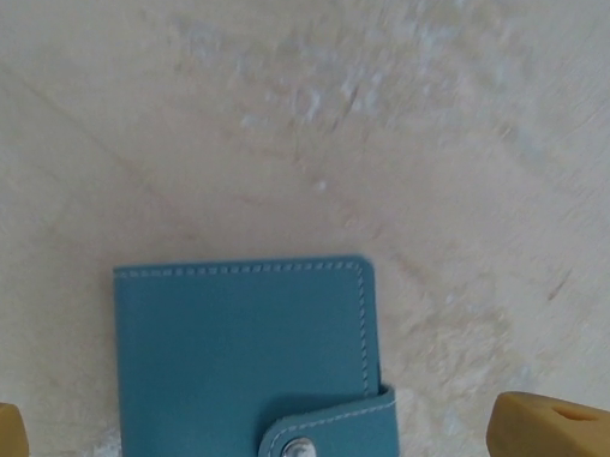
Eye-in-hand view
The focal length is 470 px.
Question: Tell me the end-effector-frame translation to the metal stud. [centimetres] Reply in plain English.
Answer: 1.3 cm to the right, 3.6 cm down and 2.1 cm forward, gripper frame.

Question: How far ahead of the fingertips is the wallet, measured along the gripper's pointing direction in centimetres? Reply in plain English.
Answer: Roughly 3.4 cm ahead of the tips.

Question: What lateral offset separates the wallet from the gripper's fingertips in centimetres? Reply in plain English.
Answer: That's 0.3 cm to the left.

